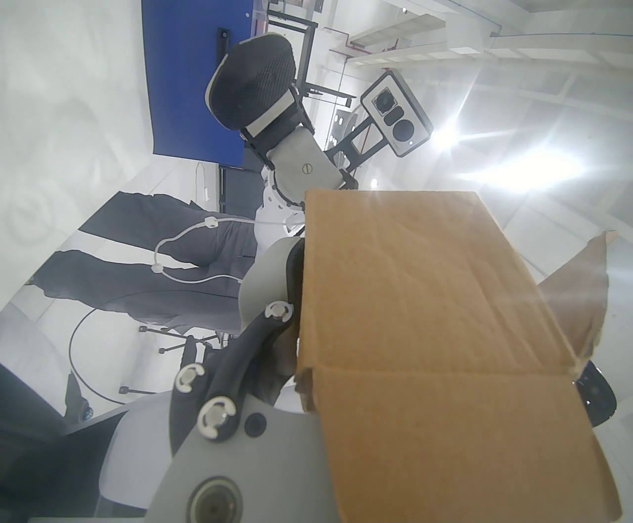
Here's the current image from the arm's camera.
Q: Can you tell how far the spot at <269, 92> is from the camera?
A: 5.5 in
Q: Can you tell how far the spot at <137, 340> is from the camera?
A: 78.3 in
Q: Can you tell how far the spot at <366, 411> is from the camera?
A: 2.1 in
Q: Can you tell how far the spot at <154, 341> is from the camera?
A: 89.9 in
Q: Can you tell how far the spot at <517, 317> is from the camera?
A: 2.8 in
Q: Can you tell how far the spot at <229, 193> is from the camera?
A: 139.7 in
